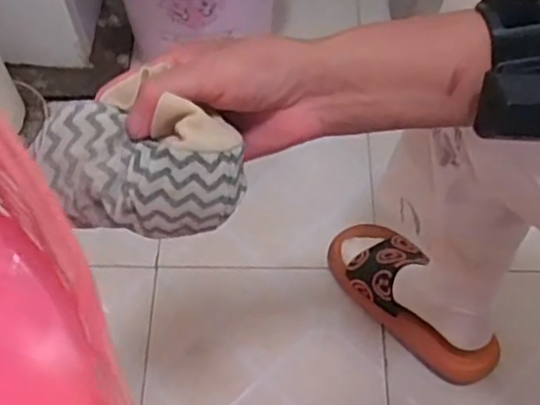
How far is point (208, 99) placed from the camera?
330 mm

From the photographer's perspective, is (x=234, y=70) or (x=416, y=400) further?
(x=416, y=400)

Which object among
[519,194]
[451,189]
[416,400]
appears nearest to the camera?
[519,194]

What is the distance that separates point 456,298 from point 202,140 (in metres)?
0.48

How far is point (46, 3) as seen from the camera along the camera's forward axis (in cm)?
97.4

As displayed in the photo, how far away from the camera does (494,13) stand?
357 mm

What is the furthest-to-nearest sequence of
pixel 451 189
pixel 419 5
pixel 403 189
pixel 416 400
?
1. pixel 419 5
2. pixel 416 400
3. pixel 403 189
4. pixel 451 189

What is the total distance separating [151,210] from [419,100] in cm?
15.2

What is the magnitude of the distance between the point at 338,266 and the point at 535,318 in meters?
0.26

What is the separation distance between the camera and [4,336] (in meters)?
0.46

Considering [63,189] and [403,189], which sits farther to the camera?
[403,189]

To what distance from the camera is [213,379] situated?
828 millimetres

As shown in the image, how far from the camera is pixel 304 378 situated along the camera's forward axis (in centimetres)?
83.2

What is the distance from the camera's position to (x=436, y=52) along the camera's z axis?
0.35m

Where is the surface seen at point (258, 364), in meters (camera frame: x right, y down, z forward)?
(-0.014, 0.203, 0.839)

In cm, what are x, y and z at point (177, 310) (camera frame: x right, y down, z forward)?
(-11.8, 13.8, 85.1)

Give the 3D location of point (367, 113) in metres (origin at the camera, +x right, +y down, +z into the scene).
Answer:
(0.051, -0.047, 0.357)

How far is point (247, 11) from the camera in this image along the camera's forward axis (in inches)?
38.59

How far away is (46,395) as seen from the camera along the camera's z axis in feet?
1.47

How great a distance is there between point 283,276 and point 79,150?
0.60 meters

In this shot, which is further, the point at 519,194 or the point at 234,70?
the point at 519,194

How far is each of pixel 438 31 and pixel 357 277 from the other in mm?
547

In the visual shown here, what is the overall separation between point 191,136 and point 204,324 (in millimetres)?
573
